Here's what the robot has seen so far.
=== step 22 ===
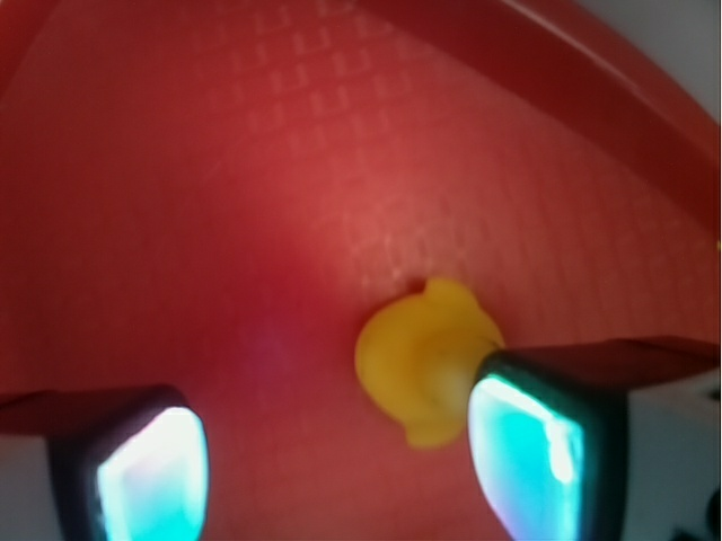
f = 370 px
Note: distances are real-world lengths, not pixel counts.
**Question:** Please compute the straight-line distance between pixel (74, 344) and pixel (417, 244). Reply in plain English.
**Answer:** My estimate is 4.1 inches.

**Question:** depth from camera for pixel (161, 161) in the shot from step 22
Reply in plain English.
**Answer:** I'd estimate 4.0 inches.

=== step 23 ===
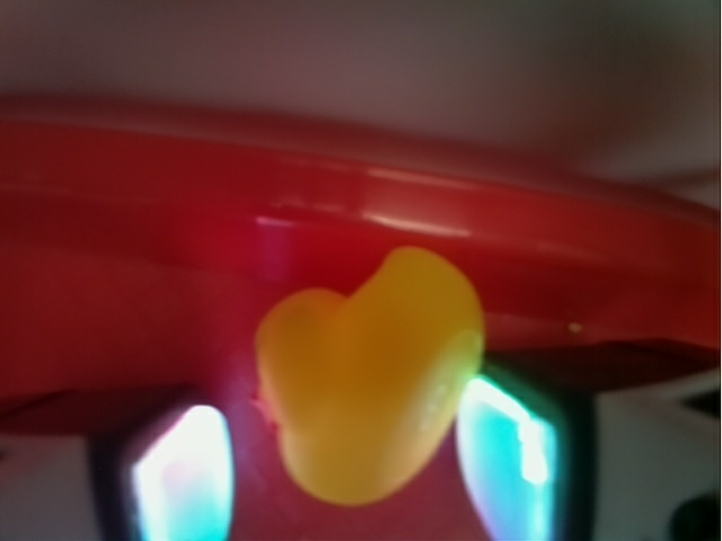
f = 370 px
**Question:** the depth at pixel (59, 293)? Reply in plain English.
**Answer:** Close to 3.4 inches.

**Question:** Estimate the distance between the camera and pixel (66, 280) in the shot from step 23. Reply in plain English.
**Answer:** Roughly 3.4 inches.

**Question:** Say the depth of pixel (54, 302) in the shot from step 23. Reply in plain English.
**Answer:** Looks like 3.4 inches.

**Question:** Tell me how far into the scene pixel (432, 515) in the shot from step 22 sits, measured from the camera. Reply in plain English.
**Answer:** Looks like 4.1 inches.

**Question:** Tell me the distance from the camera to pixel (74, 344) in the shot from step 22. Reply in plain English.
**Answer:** Maybe 4.0 inches.

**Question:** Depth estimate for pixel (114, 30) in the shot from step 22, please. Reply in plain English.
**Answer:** It's 4.0 inches away.

